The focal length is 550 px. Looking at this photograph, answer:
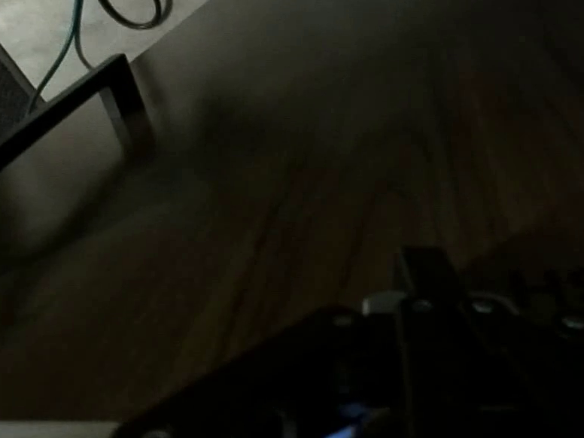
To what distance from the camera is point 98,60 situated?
101.9 centimetres

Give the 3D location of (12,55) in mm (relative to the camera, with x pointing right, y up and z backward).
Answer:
(-513, 301, -1047)

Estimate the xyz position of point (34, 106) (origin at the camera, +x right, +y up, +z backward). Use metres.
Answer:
(-0.497, 0.218, -1.098)

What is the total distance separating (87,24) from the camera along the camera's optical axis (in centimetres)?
98.4

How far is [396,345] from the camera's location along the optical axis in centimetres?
10.9

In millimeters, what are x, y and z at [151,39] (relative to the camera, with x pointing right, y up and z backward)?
(-243, 313, -979)

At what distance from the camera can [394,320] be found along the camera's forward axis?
127mm

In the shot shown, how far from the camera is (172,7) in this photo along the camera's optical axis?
937mm

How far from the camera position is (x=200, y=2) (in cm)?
92.4

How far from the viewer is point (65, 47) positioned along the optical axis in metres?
1.007

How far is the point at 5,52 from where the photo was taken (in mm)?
1044

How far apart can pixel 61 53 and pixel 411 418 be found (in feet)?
3.541

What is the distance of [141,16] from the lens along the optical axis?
3.136ft
